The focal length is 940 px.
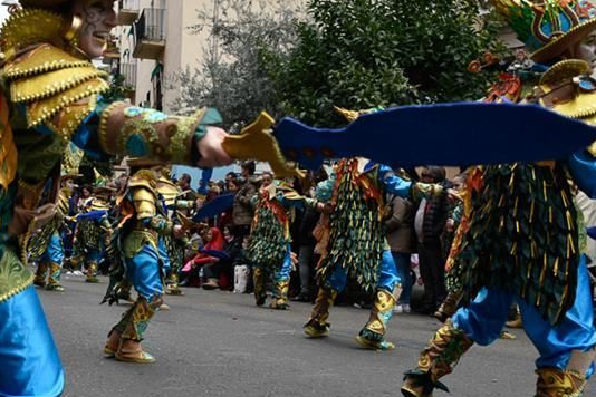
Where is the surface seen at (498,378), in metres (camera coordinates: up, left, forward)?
(-1.36, -1.51, 7.30)

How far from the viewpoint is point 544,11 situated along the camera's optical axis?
16.4 feet

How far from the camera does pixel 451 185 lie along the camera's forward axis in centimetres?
1102

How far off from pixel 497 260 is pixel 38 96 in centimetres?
288

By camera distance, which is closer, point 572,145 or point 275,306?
point 572,145

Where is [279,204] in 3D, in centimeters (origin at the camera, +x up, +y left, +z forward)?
(-8, 25, 1282)

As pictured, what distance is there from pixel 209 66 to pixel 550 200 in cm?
1930

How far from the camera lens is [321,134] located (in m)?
2.59

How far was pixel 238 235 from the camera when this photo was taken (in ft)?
54.6

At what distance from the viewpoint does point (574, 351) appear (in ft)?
15.5

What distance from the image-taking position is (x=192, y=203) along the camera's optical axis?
13.3 meters

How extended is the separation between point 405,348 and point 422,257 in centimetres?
410

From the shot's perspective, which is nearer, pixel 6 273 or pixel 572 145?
pixel 572 145

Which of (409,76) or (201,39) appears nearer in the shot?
(409,76)

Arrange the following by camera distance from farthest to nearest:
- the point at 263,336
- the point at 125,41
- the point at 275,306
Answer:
the point at 125,41, the point at 275,306, the point at 263,336

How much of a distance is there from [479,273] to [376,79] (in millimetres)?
10656

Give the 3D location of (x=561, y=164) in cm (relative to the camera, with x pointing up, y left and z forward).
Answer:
(17, -128, 473)

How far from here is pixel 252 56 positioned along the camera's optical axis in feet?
76.6

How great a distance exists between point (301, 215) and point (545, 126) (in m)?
12.5

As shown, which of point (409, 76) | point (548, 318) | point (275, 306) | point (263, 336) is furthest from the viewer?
point (409, 76)

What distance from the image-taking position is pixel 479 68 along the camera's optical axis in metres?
5.80

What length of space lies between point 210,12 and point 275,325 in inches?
728

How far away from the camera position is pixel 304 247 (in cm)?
1507
